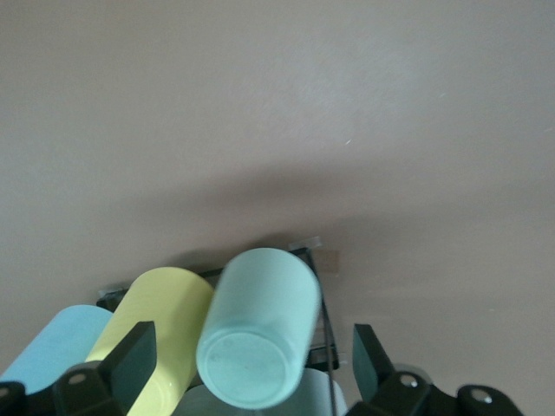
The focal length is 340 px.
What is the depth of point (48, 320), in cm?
36.5
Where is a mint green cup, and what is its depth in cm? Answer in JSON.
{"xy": [257, 334], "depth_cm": 17.8}
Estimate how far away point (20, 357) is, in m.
0.235
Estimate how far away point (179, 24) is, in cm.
29.3
